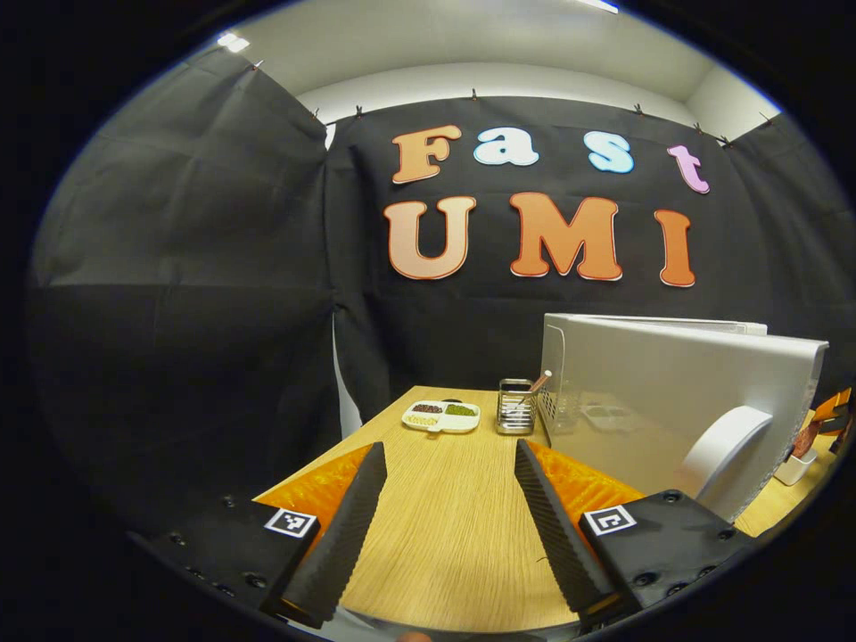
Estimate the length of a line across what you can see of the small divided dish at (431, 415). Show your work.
Real size ≈ 16.3 cm
Edge pixels: (403, 414), (479, 419)
Size in pixels = √((479 − 403)² + (419 − 414)²) = 76 px
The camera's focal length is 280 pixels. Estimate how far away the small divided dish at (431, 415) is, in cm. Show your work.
Distance from the camera = focal length × real size ÷ size in pixels = 280 × 16.3 ÷ 76 = 60.1 cm
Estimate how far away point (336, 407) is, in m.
0.974
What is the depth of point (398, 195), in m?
0.937
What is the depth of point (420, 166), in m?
0.919
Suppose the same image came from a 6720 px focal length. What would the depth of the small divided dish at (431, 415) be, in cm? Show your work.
Distance from the camera = focal length × real size ÷ size in pixels = 6720 × 16.3 ÷ 76 = 1441.3 cm
